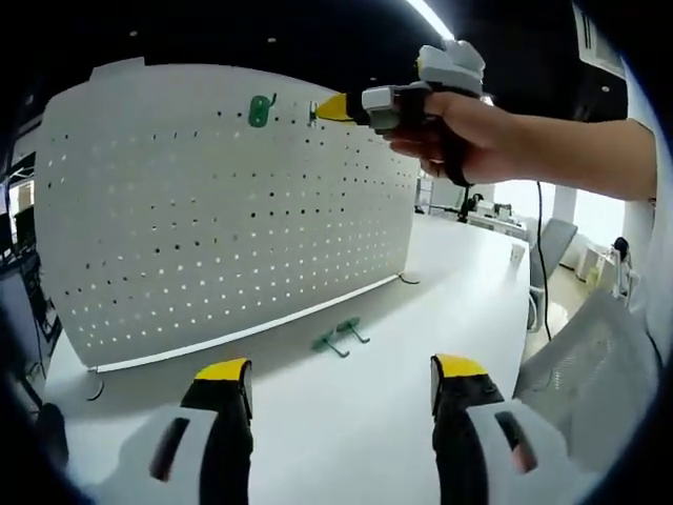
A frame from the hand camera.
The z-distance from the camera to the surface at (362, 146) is 13.9 inches.
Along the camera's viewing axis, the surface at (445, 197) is 178.5 inches out.
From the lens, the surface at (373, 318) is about 15.2 inches away.
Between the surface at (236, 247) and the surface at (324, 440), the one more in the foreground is the surface at (324, 440).
